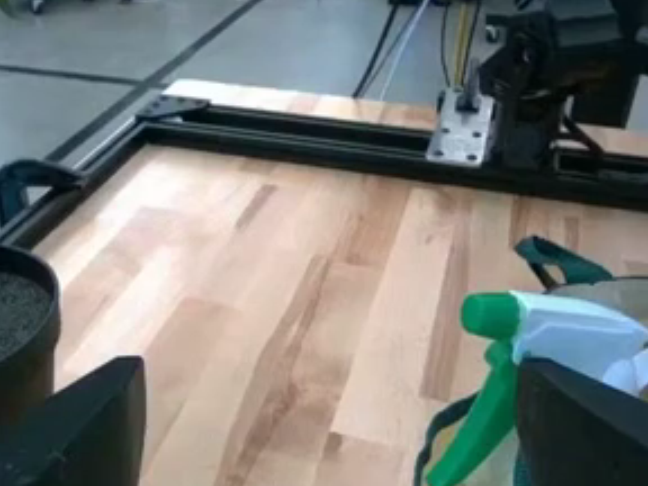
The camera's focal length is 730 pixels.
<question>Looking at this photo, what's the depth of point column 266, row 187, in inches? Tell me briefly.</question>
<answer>The depth of point column 266, row 187 is 26in.</answer>
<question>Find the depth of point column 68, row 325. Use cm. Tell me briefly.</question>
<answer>The distance from the camera to point column 68, row 325 is 49cm.</answer>
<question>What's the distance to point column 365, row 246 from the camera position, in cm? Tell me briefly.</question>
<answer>Point column 365, row 246 sits 59cm from the camera.</answer>
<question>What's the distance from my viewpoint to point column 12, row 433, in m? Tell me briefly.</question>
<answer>The z-distance from the camera to point column 12, row 433 is 0.08m.</answer>
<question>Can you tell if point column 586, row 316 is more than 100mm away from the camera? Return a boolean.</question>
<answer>True</answer>
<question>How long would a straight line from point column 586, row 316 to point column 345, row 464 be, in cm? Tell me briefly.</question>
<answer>Measured in 3D, the distance from point column 586, row 316 to point column 345, row 464 is 20cm.</answer>
